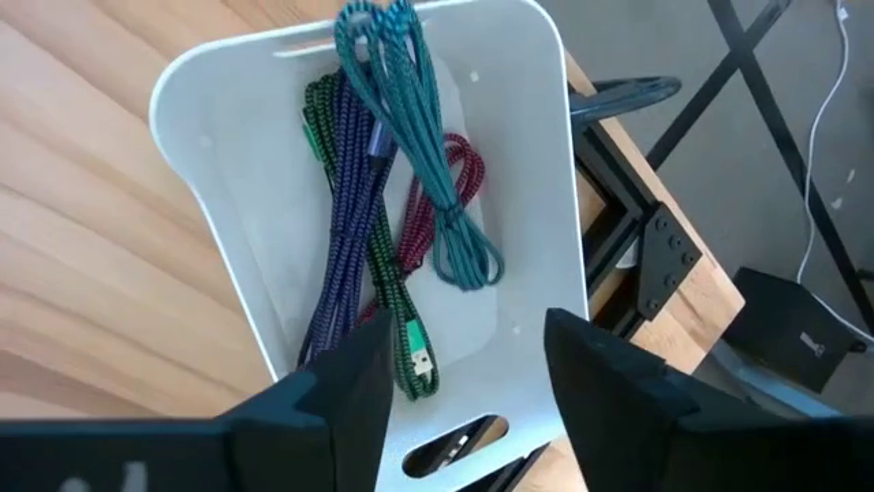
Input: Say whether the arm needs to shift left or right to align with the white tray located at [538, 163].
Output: Right.
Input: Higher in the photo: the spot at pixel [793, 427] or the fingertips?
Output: The fingertips.
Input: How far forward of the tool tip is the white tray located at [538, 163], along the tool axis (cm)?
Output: 10.6 cm.
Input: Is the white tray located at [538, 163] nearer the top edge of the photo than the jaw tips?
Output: Yes.
